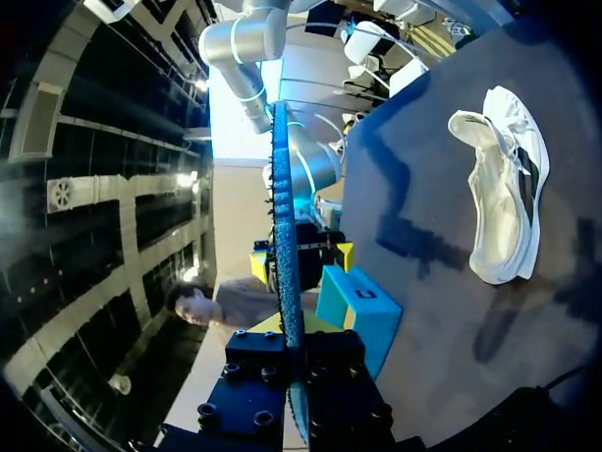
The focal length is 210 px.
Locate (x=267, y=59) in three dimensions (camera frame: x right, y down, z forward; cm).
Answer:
(-6.8, -35.4, 33.2)

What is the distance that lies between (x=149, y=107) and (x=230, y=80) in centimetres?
454.2

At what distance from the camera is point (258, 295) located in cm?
106.2

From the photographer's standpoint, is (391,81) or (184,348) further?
(184,348)

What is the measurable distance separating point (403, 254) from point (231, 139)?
6.267ft

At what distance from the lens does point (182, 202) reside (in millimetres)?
4916

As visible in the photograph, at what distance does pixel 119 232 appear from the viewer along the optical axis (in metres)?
2.827

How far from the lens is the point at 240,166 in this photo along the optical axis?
7.479 ft

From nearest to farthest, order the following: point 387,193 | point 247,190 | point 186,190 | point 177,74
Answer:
point 387,193 → point 247,190 → point 177,74 → point 186,190

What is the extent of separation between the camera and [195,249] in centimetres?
575.3

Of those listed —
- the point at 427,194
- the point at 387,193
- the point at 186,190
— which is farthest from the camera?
the point at 186,190

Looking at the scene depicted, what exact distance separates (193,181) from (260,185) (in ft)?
13.351

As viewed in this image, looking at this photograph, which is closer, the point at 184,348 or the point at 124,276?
the point at 124,276

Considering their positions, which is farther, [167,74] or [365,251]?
[167,74]

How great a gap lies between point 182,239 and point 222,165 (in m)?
3.758

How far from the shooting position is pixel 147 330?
132.74 inches

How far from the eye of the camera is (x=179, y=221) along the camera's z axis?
488.4 cm

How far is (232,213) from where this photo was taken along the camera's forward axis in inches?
96.67

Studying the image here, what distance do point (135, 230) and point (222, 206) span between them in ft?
8.627

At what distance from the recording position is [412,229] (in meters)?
0.478

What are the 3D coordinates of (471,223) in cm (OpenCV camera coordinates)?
(31.3, -0.7, 28.5)

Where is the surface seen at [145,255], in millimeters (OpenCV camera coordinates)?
(-3434, 644, 3635)

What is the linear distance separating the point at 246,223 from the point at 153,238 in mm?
3060
